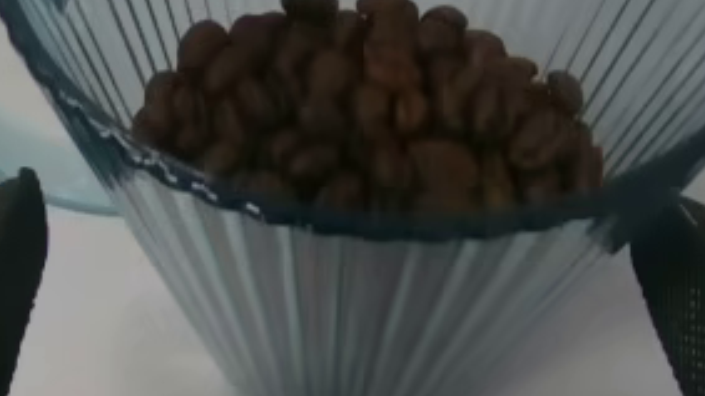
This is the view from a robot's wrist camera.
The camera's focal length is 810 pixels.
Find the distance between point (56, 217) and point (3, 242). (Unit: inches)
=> 3.2
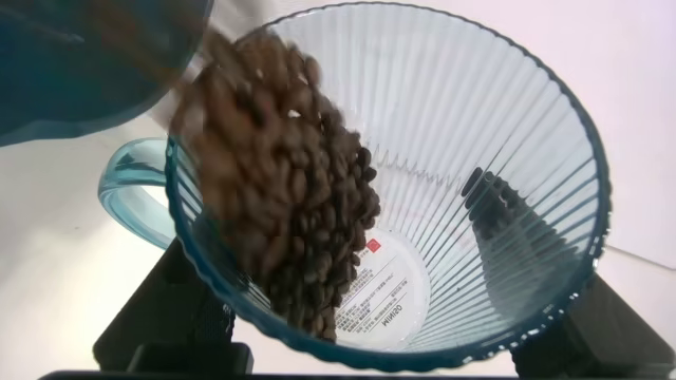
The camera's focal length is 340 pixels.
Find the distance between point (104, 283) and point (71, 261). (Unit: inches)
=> 2.4
